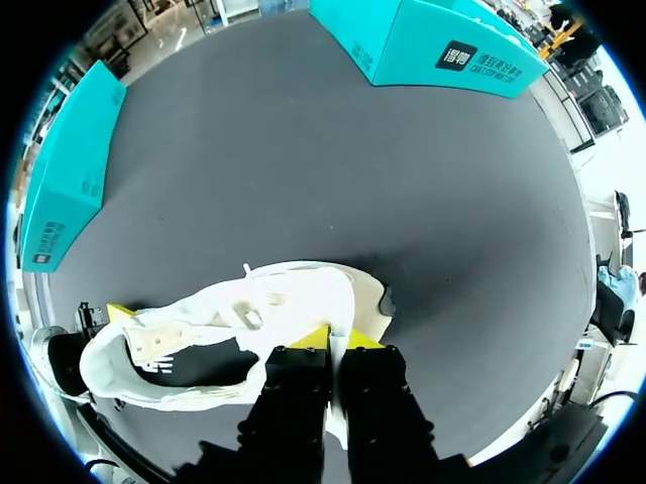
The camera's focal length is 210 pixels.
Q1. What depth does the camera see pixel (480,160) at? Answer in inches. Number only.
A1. 8.5

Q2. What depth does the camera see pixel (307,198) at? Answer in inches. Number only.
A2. 7.5

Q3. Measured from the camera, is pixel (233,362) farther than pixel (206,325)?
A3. yep

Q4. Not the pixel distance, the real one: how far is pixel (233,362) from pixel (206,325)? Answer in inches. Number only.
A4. 2.3

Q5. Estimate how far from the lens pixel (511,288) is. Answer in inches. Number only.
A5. 8.2

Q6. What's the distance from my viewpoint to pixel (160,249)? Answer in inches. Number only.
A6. 6.8

